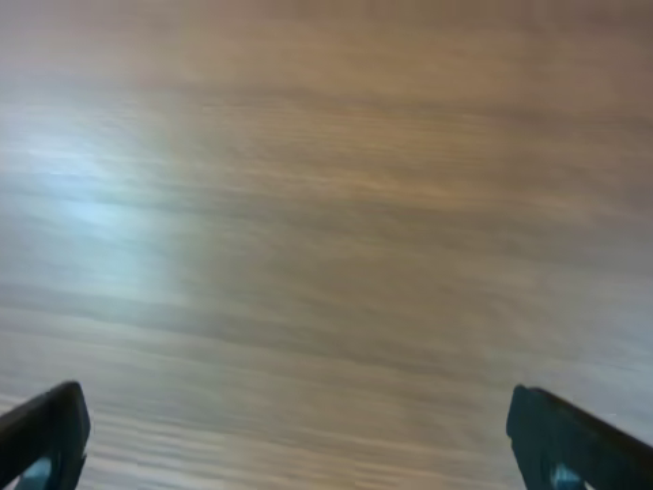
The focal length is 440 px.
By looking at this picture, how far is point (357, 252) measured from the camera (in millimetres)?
228

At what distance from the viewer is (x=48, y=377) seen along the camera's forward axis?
232mm

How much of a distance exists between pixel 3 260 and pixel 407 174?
0.23m

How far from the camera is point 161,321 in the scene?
23.1 cm

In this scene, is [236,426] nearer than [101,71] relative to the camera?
Yes

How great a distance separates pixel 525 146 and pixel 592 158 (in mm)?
33

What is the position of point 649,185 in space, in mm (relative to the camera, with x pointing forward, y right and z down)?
(222, 159, -29)

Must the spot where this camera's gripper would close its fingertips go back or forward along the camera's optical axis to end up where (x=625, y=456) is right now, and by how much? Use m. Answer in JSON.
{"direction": "back", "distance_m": 0.029}

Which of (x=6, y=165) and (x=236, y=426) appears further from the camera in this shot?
(x=6, y=165)

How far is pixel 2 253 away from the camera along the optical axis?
0.796 feet

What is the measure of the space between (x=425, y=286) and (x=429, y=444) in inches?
2.99

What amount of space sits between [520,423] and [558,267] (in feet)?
0.49

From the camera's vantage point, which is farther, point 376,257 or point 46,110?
point 46,110

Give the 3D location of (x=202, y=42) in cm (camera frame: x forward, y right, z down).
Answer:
(24.9, -7.1, -11.6)

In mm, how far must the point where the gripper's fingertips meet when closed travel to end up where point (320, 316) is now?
131

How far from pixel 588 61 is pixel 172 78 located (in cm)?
22.4

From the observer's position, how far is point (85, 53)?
0.833 ft

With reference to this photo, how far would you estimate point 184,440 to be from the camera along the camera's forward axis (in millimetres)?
223

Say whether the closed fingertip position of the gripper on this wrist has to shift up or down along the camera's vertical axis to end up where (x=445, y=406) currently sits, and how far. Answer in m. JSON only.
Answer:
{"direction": "down", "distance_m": 0.044}

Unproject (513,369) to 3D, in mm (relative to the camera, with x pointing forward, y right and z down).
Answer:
(216, 90, 60)

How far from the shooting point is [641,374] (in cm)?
21.2

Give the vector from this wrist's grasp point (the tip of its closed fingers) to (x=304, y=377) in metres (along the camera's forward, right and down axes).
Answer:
(0.128, -0.007, 0.032)

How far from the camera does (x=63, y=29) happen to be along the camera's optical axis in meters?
0.26

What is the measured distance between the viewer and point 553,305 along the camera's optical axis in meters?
0.22

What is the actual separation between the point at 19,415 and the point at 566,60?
26.9 centimetres
